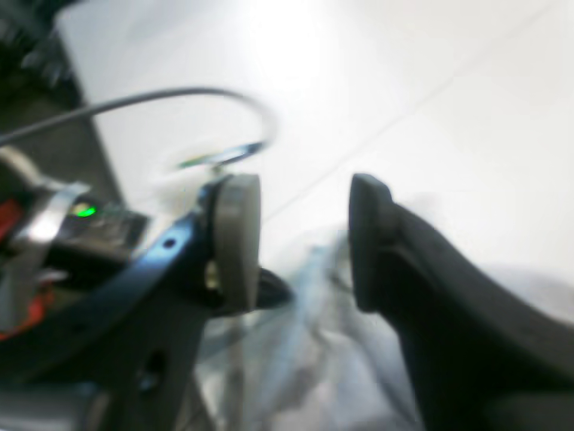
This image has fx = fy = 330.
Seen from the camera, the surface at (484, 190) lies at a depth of 0.24 metres.
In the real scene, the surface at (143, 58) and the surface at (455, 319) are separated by 0.48 metres, point to point.
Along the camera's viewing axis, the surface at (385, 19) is 0.32 metres out.
